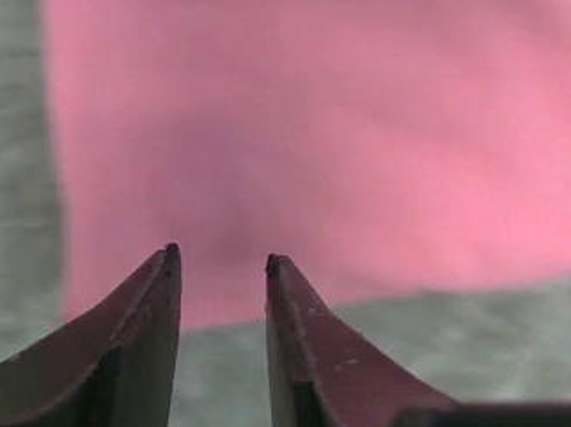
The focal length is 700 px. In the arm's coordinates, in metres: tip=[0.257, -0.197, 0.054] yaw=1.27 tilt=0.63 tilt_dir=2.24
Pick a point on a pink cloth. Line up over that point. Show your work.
Pink cloth: pixel (403, 22)
Spot straight below the gripper: (180, 213)
Gap right in the image ≈ 0.059 m
Gap up in the image ≈ 0.046 m
Image right, in the arm's axes = (cos(yaw), sin(yaw)) = (cos(1.27), sin(1.27)) = (0.296, 0.955)
Image up, in the arm's axes = (-sin(yaw), cos(yaw)) = (-0.955, 0.296)
Move = gap right * image right + gap up * image up = 0.059 * (0.296, 0.955) + 0.046 * (-0.955, 0.296) = (-0.026, 0.070) m
Goal = tip + move = (0.257, -0.197) + (-0.026, 0.070) = (0.231, -0.127) m
Length of the move = sqrt((-0.026)^2 + 0.070^2) = 0.075 m
Lined up to begin with (within 0.02 m)? 0.075 >= 0.02, so no
